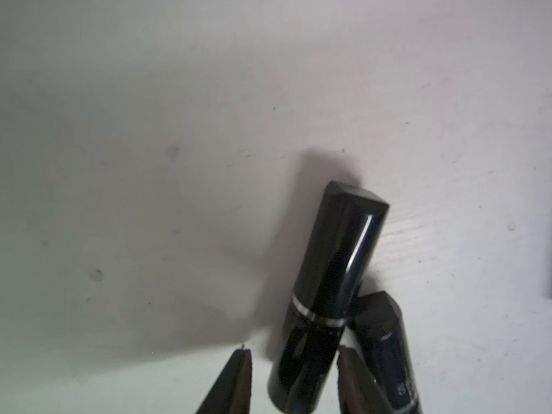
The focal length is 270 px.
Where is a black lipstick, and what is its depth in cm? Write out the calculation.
Location: (291, 378)
Opposite edges: (293, 291), (350, 310)
Span in pixels = √((350 - 293)² + (310 - 291)²) = 60 px
Real span ≈ 1.8 cm
Distance from the camera = focal length × real span / span in pixels = 270 × 1.8 / 60 = 8.1 cm
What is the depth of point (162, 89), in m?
0.075
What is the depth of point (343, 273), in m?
0.077
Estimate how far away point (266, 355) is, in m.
0.109
